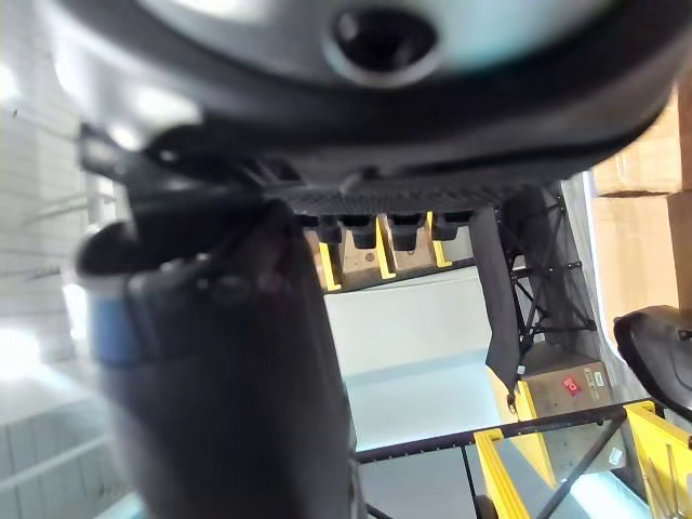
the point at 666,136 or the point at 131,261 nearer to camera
the point at 131,261
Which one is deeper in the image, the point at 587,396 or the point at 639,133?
the point at 587,396
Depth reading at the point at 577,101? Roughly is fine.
5 centimetres
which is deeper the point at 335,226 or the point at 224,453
the point at 335,226
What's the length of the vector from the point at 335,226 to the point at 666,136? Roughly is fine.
46 centimetres
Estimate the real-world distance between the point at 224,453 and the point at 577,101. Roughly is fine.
8 centimetres
